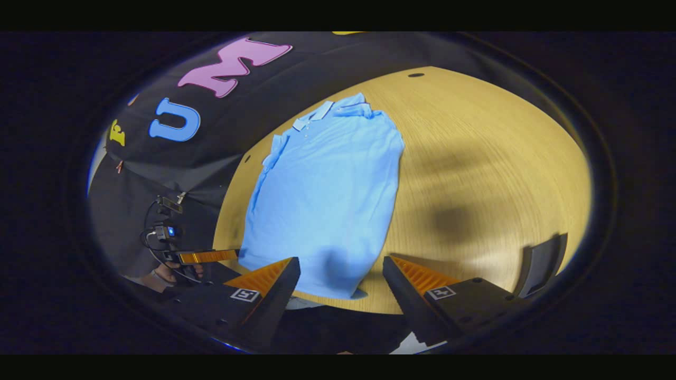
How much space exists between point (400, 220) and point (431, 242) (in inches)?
2.14

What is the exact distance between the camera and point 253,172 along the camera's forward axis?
571mm

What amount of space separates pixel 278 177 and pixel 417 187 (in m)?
0.339

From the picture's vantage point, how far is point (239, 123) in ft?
1.788

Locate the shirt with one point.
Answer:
(322, 195)

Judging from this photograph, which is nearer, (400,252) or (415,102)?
(400,252)

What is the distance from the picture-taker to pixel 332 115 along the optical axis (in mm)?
393

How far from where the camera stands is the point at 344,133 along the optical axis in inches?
12.83

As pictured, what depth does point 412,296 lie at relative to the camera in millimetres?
76

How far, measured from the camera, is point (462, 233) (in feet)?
0.453

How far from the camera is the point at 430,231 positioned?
0.164 metres

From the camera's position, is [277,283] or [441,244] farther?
[441,244]

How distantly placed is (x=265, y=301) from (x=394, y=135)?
0.298 metres

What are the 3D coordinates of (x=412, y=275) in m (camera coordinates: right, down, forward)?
(0.058, 0.064, 0.101)

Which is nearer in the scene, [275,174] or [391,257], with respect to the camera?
[391,257]

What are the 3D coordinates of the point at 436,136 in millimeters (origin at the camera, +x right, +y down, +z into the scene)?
(160, -122, 199)

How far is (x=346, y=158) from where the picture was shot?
11.31 inches

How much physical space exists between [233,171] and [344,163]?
0.862 metres
